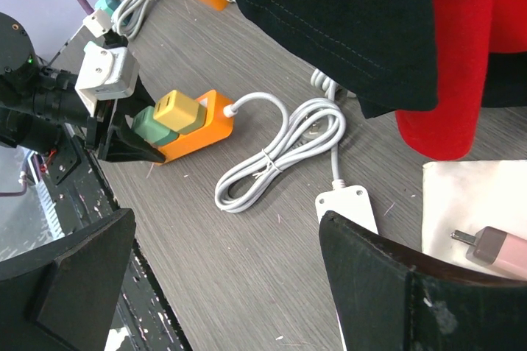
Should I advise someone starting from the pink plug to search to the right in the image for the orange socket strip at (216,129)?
no
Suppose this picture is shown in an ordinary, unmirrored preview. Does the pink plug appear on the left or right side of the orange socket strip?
right
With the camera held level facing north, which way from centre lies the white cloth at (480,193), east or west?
east
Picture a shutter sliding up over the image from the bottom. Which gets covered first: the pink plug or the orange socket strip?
the pink plug
